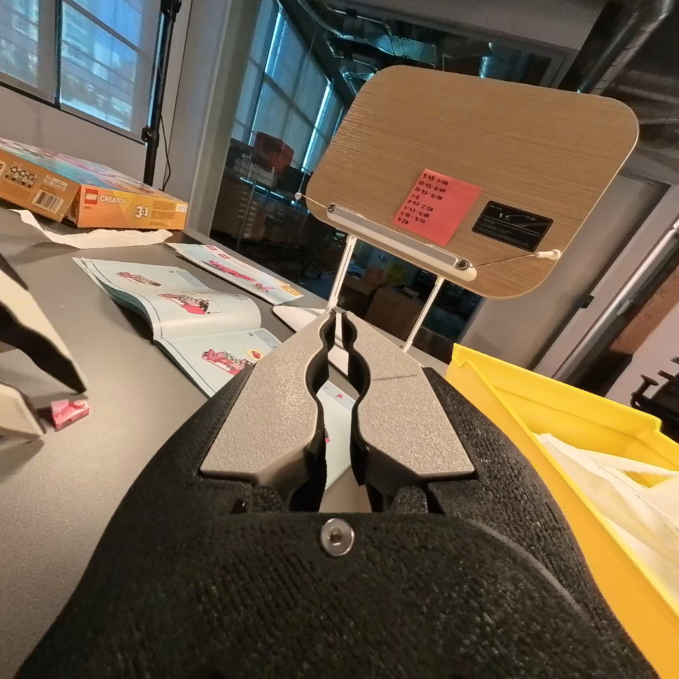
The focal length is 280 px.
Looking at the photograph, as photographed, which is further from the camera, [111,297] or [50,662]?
[111,297]

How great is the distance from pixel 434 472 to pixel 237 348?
10.39 inches

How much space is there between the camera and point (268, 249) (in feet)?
13.963

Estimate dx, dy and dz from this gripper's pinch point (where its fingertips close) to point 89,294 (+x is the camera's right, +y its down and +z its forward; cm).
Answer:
(-24.7, -3.1, 12.8)

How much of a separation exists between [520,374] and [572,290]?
159.87 inches

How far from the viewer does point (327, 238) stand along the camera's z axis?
404.3 centimetres

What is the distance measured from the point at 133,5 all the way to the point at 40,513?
3970mm

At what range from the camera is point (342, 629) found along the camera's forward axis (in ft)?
0.132

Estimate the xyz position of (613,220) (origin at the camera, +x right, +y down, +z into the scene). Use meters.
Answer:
(2.972, -1.288, 3.091)

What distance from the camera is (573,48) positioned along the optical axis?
1911 millimetres

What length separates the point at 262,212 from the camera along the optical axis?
3937 mm

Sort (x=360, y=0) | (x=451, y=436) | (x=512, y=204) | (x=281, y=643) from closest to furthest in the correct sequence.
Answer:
(x=281, y=643)
(x=451, y=436)
(x=512, y=204)
(x=360, y=0)

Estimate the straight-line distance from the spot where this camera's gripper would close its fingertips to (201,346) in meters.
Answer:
0.179

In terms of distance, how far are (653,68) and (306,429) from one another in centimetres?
383.5

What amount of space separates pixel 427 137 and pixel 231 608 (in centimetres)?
46.3

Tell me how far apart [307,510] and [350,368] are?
114 millimetres

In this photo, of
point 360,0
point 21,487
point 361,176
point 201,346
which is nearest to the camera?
point 21,487

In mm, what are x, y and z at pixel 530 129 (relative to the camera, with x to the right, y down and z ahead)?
(217, -238, 323)

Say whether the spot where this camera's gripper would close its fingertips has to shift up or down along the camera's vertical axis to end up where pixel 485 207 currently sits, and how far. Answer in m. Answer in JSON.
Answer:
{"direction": "up", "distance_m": 0.139}

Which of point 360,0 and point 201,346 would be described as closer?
point 201,346

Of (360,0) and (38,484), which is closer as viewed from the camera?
(38,484)

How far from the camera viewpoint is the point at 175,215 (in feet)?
1.981

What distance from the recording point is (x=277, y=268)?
3771 millimetres

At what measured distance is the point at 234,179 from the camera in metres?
3.505

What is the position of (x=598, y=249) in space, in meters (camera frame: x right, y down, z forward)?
(2.898, -1.003, 3.187)

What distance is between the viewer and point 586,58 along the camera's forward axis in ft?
7.135

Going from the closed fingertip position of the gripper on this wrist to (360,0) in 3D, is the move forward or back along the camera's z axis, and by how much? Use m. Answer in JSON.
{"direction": "forward", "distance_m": 2.141}
